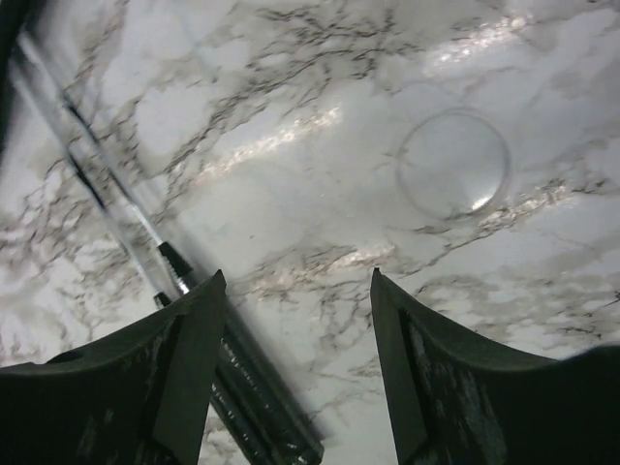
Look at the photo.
pixel x=129, y=240 or pixel x=319, y=80 farther away = pixel x=129, y=240
depth gap pixel x=186, y=269 vs pixel x=564, y=125 (mm) = 84
estimated 3D distance, pixel x=129, y=240 to pixel x=319, y=80 (mm) = 199
pixel x=155, y=185 camera distance (mm) = 282
